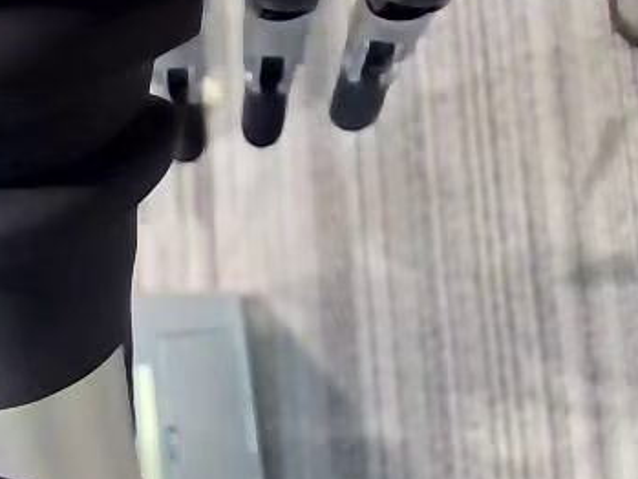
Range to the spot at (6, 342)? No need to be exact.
6 cm

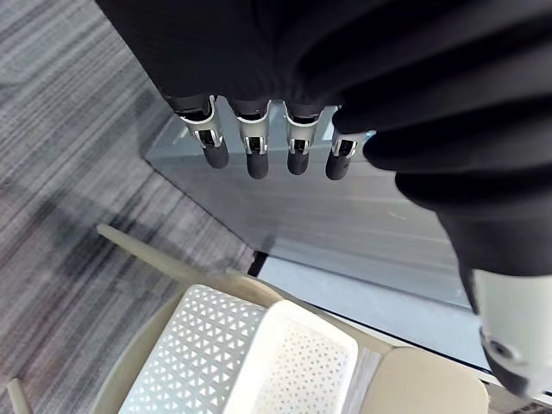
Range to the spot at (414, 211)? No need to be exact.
41 cm

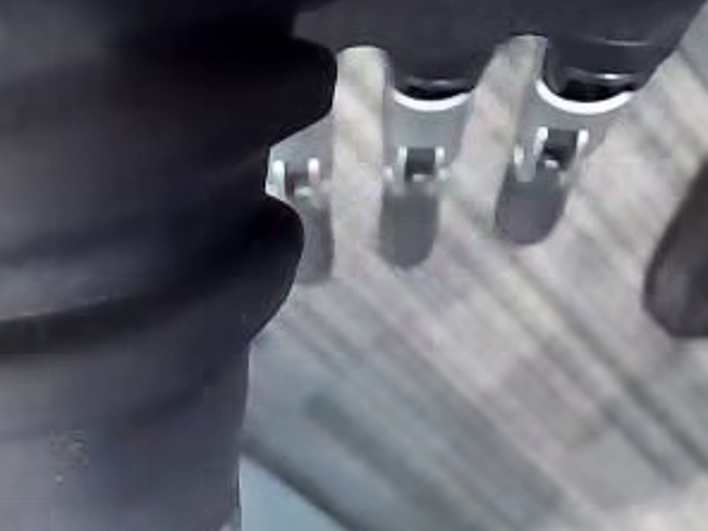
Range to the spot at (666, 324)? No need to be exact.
50 cm

